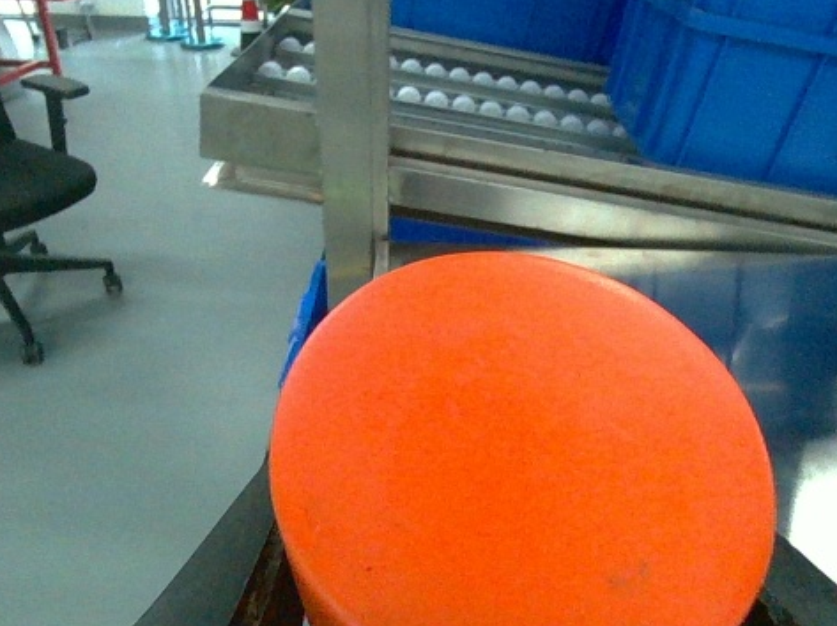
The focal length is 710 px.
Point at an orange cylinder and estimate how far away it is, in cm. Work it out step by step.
Pixel: (524, 478)
Edge pixels: (273, 485), (772, 485)
Size in the image = 772 - 273 = 499 px
Physical size ≈ 4.6 cm
Depth = focal length * physical size / size in the image = 710 * 4.6 / 499 = 6.5 cm
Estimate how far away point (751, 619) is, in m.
0.070
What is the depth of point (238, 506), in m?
0.079
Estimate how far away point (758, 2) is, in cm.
69.3
